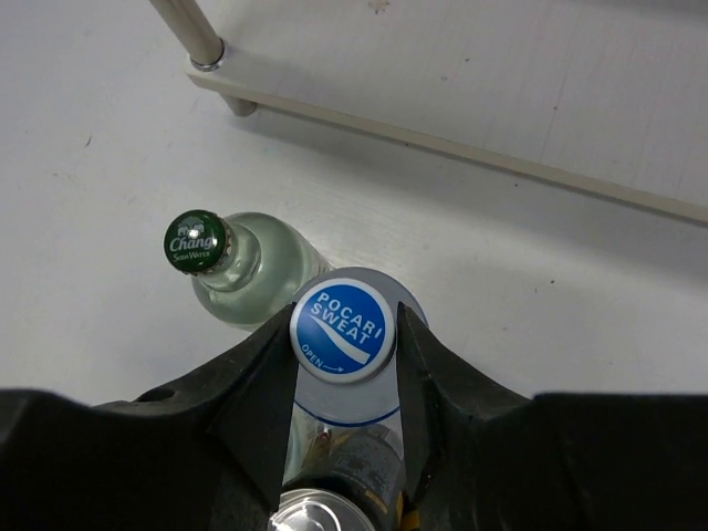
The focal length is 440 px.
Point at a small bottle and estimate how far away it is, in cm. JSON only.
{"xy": [247, 260], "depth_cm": 19.1}
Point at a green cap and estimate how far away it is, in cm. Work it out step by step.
Location: (197, 237)
Opposite edges: (172, 265), (219, 218)
Size in the image = √((219 - 172)² + (265 - 218)²) = 66 px
True size ≈ 2.7 cm
Depth = focal length · true size / size in the image = 440 · 2.7 / 66 = 18.0 cm
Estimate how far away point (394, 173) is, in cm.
34.7
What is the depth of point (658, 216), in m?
0.311
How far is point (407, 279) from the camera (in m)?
0.328
